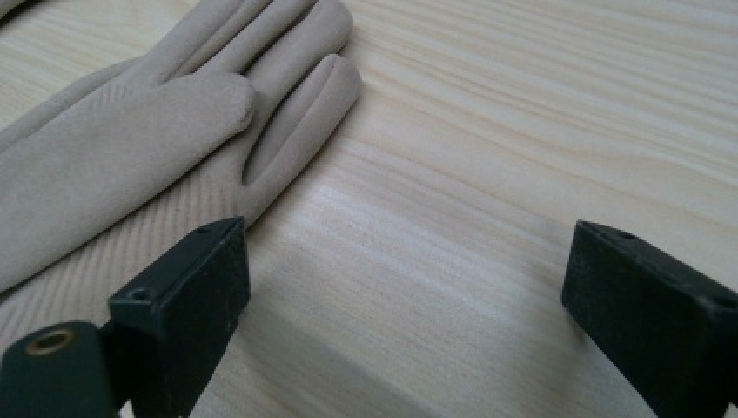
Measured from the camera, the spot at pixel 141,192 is 10.1 cm away.
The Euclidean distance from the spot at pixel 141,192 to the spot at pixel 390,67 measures 9.7 cm.
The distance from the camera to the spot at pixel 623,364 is 7.1 cm.
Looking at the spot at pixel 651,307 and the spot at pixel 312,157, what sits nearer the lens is the spot at pixel 651,307.
